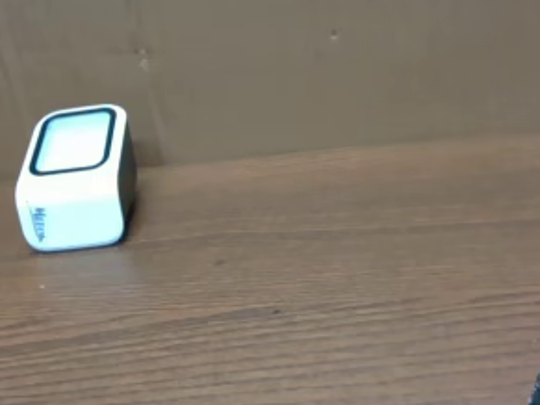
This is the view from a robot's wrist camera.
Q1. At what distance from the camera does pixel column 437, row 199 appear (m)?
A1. 0.516 m

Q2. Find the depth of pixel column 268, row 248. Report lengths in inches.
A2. 19.0 in

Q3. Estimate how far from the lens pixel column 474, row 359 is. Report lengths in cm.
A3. 35.2 cm

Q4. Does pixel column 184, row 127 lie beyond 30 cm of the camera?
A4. Yes

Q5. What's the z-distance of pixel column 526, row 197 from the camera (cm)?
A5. 50.1 cm

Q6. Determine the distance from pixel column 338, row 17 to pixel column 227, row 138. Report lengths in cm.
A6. 16.9 cm

